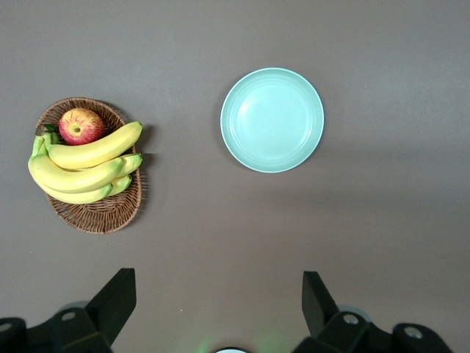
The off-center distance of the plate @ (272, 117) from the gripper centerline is 7.8 centimeters right.
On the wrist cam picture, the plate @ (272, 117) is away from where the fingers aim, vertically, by 14.9 centimeters up.
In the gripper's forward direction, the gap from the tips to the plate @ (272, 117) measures 41.2 centimeters.
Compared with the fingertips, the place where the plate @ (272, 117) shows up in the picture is higher.
